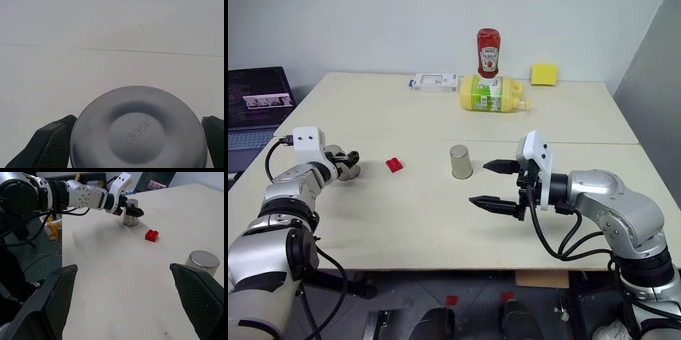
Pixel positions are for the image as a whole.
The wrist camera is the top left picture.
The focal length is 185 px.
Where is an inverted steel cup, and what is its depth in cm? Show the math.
Location: (138, 148)
Edge pixels: (70, 151), (207, 151)
Size in pixels = 207 - 70 = 137 px
True size ≈ 5.2 cm
Distance from the camera = focal length × true size / size in pixels = 185 × 5.2 / 137 = 7.0 cm
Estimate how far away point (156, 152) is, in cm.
6.5
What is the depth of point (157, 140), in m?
0.067
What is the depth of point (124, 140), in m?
0.067
